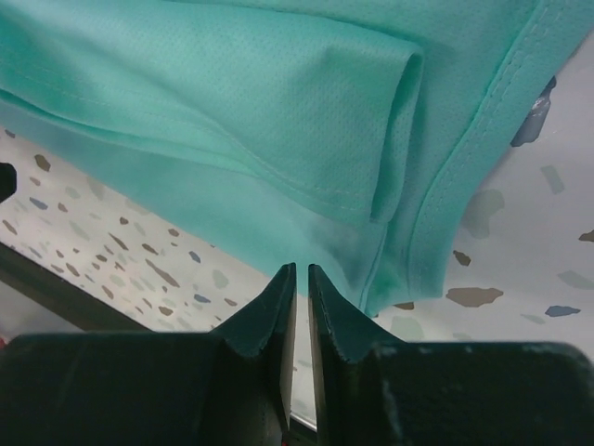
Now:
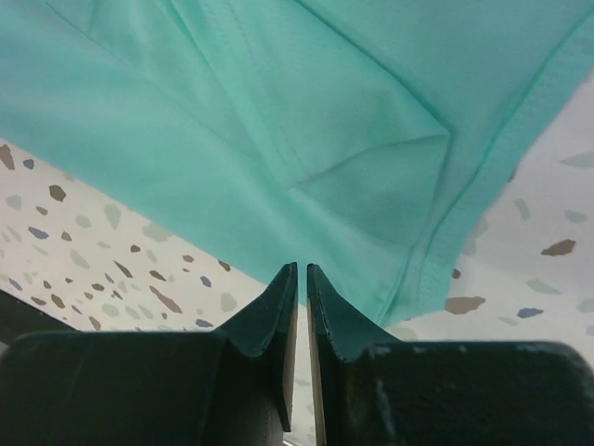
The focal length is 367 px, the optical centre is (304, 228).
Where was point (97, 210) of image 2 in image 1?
[81, 181]
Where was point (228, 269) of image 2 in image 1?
[214, 246]
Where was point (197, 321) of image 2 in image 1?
[195, 296]
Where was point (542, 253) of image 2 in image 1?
[581, 238]
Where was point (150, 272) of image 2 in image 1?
[143, 245]
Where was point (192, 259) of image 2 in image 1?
[177, 233]
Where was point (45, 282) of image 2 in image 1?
[57, 251]
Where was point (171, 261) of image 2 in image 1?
[158, 235]
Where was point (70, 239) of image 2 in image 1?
[66, 210]
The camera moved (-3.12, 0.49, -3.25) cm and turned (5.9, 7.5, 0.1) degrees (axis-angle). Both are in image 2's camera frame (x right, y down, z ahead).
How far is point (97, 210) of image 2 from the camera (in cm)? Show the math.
In image 1: (81, 181)
Lens distortion: small
Corrected for the turn = (81, 181) rotated by (-5.9, -7.5, -0.1) degrees = (11, 217)
Disparity in x = 11 - 97 = -86 px
Pixels from centre = 11 - 304 = -293 px
Depth = (focal length * move right - pixels from centre * move ahead) / disparity = (367 * (-3.12) - (-293) * (-3.25)) / (-86) = (-1145.04 - 952.25) / (-86) = -2097.29 / (-86) = 24.4 cm
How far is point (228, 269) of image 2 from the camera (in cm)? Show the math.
In image 1: (214, 246)
Lens distortion: small
Corrected for the turn = (214, 246) rotated by (-5.9, -7.5, -0.1) degrees = (160, 286)
Disparity in x = 160 - 228 = -68 px
Pixels from centre = 160 - 304 = -144 px
Depth = (focal length * move right - pixels from centre * move ahead) / disparity = (367 * (-3.12) - (-144) * (-3.25)) / (-68) = (-1145.04 - 468) / (-68) = -1613.04 / (-68) = 23.7 cm
